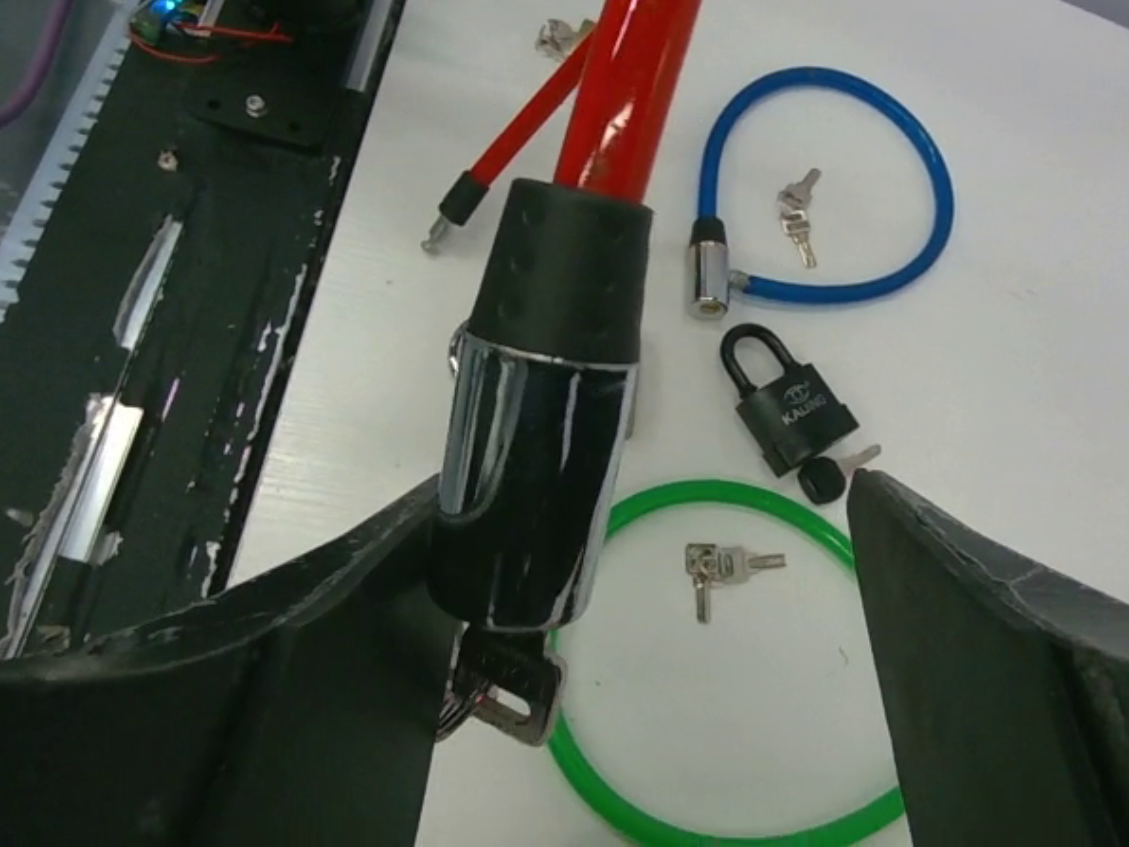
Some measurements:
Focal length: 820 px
Width-wise, the black padlock @ (794, 412) comes in at 5.2 centimetres.
The span of the black padlock @ (794, 412) along its longest direction is 8.9 centimetres.
The key @ (823, 476) and the black padlock @ (794, 412) are 4.3 centimetres apart.
